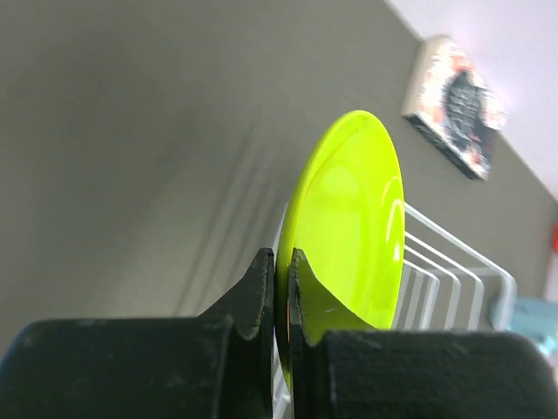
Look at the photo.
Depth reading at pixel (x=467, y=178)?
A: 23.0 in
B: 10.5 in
A
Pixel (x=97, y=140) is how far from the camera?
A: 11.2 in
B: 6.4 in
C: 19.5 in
A
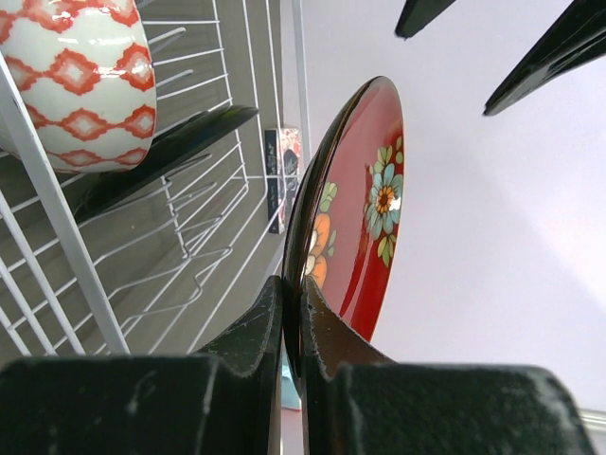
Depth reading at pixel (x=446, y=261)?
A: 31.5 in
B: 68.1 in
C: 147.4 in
A
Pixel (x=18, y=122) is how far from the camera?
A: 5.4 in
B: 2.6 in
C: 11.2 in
A
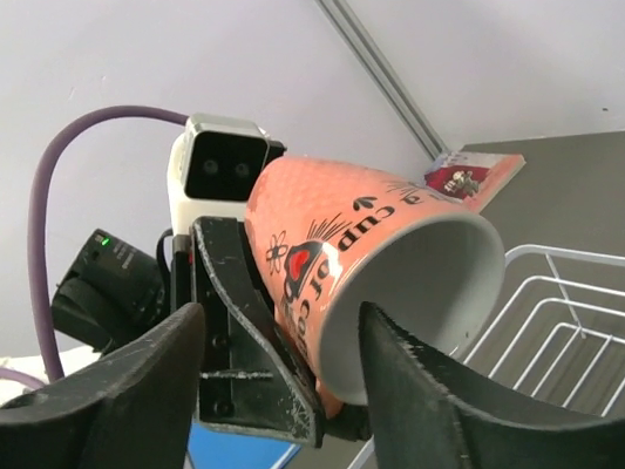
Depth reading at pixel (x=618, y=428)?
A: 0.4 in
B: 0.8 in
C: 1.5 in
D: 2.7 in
C
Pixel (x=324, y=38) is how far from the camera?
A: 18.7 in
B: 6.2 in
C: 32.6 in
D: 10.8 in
C
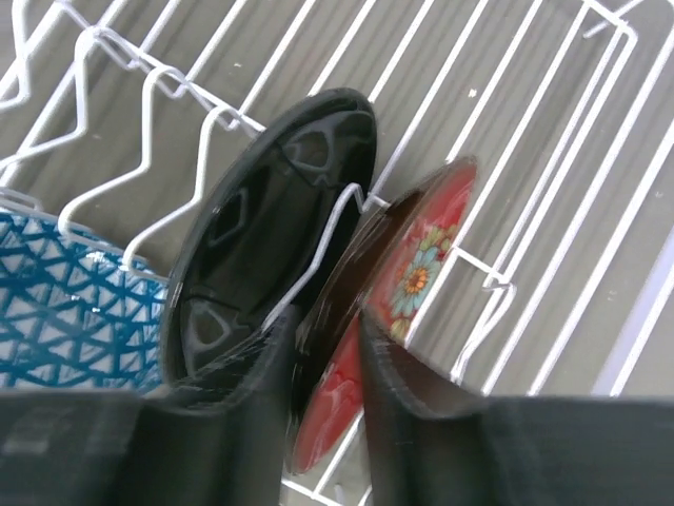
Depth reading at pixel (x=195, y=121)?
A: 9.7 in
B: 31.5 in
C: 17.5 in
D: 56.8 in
A
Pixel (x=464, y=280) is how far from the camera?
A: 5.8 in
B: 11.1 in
B
